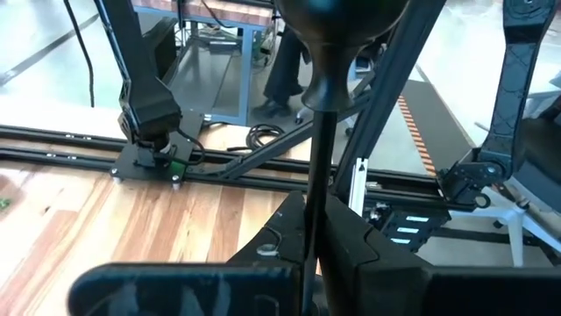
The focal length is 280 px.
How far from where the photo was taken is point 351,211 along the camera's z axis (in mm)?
86

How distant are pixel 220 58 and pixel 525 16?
7.355 ft

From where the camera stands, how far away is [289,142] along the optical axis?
1.569 ft

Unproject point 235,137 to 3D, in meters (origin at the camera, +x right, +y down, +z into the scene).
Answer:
(-0.106, -0.052, 0.643)

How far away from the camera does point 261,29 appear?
134.0 centimetres

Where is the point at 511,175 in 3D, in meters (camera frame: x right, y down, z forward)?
(0.409, 0.028, 0.501)

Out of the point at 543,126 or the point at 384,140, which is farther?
the point at 384,140

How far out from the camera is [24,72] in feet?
7.08

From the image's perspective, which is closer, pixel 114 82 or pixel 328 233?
pixel 328 233

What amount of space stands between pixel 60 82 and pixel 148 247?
2.36 meters

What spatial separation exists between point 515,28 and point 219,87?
72.41 inches

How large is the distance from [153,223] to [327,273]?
0.45 meters

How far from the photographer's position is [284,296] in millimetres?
36

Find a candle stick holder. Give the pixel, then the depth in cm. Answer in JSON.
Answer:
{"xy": [322, 132], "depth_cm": 7.7}

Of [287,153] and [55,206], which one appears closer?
[55,206]

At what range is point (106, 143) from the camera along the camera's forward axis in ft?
1.81

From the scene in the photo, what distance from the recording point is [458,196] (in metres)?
0.56

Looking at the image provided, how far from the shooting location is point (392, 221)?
1.943 ft
